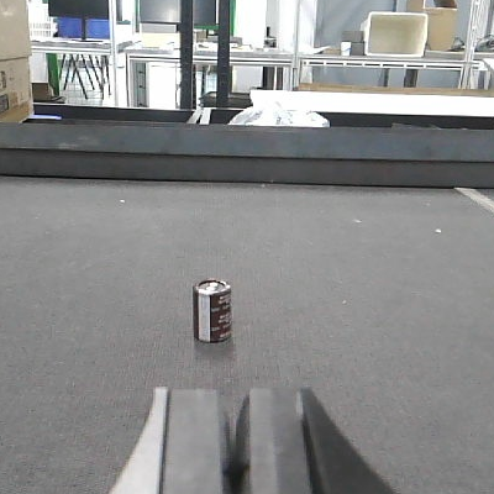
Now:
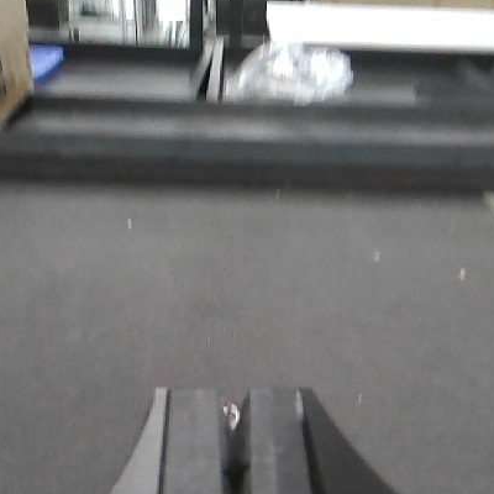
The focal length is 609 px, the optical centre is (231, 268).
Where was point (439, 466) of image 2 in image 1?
[422, 344]
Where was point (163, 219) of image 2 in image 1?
[154, 198]
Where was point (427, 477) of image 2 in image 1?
[412, 351]
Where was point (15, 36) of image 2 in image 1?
[19, 55]
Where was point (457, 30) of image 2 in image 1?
[426, 105]
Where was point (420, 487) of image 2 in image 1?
[405, 357]
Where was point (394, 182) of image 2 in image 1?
[372, 175]
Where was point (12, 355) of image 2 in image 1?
[7, 275]
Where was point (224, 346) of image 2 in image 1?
[213, 272]
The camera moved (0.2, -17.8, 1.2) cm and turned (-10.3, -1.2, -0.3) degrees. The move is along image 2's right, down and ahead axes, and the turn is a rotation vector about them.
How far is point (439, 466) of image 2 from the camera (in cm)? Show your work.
Same point in image 1: (422, 344)
Lens distortion: small
Without the rotation = (422, 344) rotated by (10.3, 1.2, 0.3) degrees = (435, 235)
Shift in y = 235 − 466 = -231 px
Pixels from centre = 235 − 268 = -33 px
Depth = (focal length × move down − pixels from centre × move ahead) ÷ shift = (609 × (-17.8) − (-33) × 1.2) ÷ (-231) = (-10840.2 − (-39.6)) ÷ (-231) = -10800.6 ÷ (-231) = 46.8 cm
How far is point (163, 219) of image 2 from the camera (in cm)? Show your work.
Same point in image 1: (154, 198)
Lens distortion: small
Without the rotation = (154, 198) rotated by (10.3, 1.2, 0.3) degrees = (165, 83)
Shift in y = 83 − 219 = -136 px
Pixels from centre = 83 − 268 = -185 px
Depth = (focal length × move down − pixels from centre × move ahead) ÷ shift = (609 × (-17.8) − (-185) × 1.2) ÷ (-136) = (-10840.2 − (-222)) ÷ (-136) = -10618.2 ÷ (-136) = 78.1 cm
